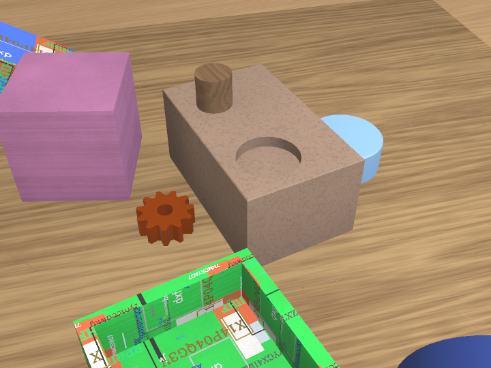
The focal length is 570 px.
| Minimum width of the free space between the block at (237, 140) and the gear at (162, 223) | 0.9 cm |
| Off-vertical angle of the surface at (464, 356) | 64° |
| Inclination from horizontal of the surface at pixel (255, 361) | 0° |
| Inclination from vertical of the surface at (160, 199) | 90° |
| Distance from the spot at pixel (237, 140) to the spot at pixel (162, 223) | 5.9 cm |
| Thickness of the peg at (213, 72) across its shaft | 2.0 cm |
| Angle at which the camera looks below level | 41° |
